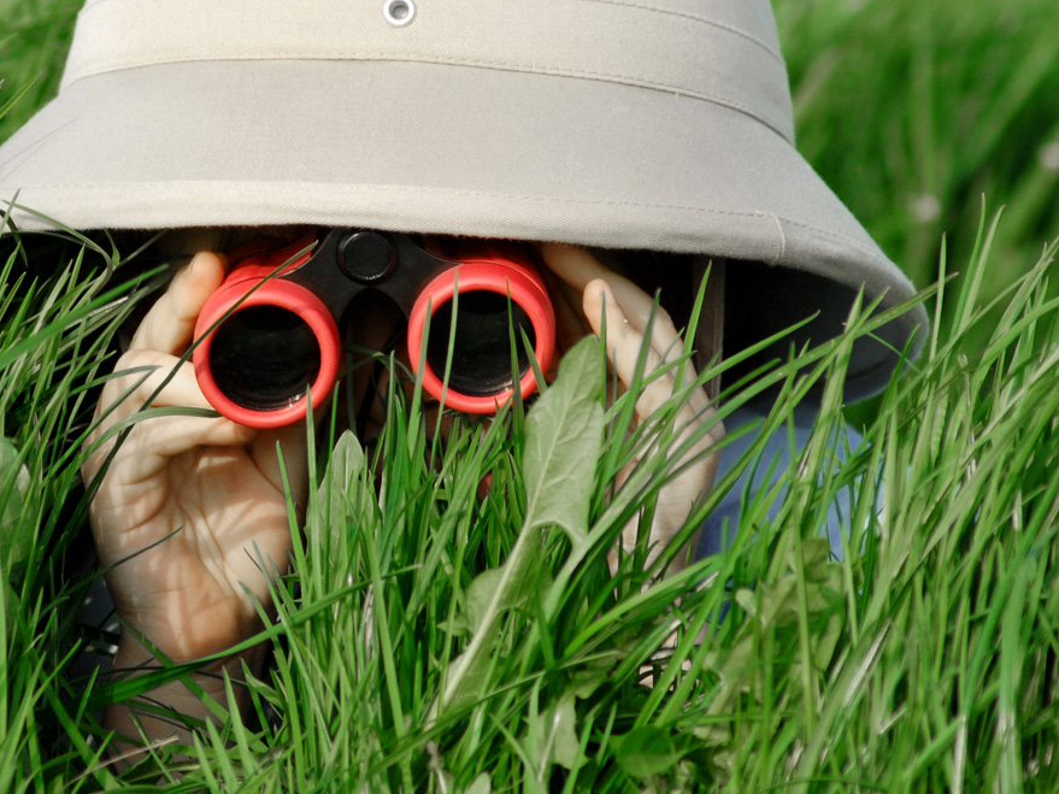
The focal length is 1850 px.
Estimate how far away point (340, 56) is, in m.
0.575
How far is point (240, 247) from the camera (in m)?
0.589
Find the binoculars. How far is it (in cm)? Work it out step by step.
Location: (325, 278)
Edges: (198, 333), (551, 310)
Size in the image = √((551 − 198)² + (333 − 310)²) = 354 px
True size ≈ 10.4 cm
Depth = focal length × true size / size in the image = 1850 × 10.4 / 354 = 54.4 cm
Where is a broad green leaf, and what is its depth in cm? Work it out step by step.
Location: (548, 504)
Edges: (435, 715), (596, 339)
Size in the image = √((596 − 435)² + (715 − 339)²) = 409 px
True size ≈ 10.1 cm
Depth = focal length × true size / size in the image = 1850 × 10.1 / 409 = 45.7 cm
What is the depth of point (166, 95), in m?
0.575
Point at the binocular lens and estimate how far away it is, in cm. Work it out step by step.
Location: (264, 357)
Edges: (211, 351), (321, 364)
Size in the image = √((321 − 211)² + (364 − 351)²) = 111 px
True size ≈ 3.2 cm
Depth = focal length × true size / size in the image = 1850 × 3.2 / 111 = 53.3 cm
